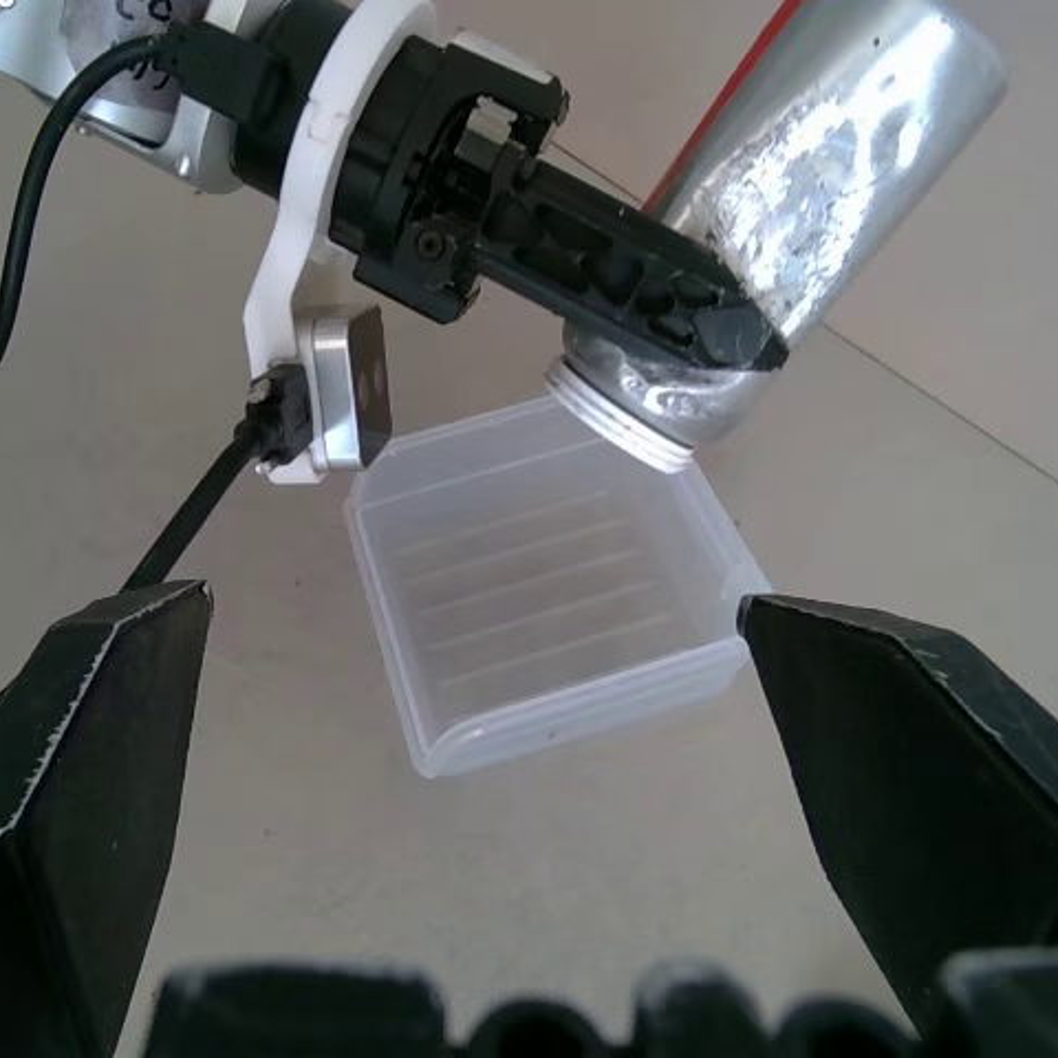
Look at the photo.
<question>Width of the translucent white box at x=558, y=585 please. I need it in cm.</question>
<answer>12.6 cm</answer>
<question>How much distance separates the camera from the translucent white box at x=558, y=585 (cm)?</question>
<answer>29.9 cm</answer>
